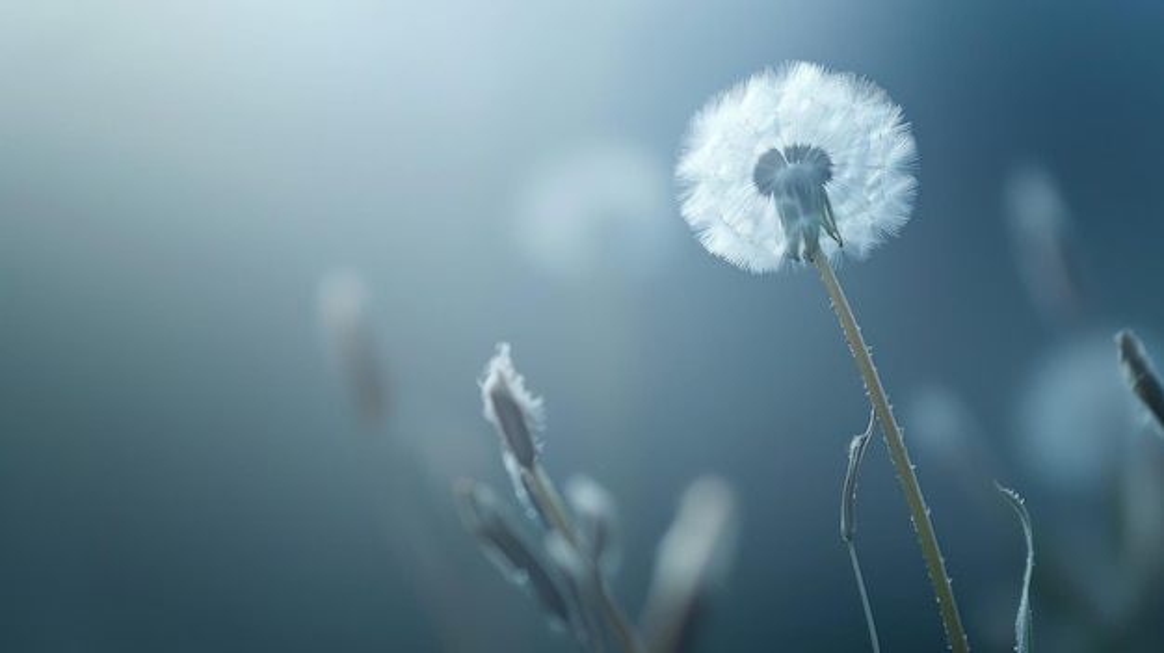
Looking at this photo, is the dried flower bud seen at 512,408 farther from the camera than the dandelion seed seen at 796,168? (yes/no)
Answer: no
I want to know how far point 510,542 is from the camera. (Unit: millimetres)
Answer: 269 mm
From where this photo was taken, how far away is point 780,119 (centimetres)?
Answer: 33.3 cm
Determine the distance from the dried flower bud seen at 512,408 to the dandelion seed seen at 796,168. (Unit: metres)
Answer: 0.075 m
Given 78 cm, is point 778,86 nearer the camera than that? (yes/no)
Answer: yes
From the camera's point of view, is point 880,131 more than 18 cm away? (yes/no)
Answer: yes
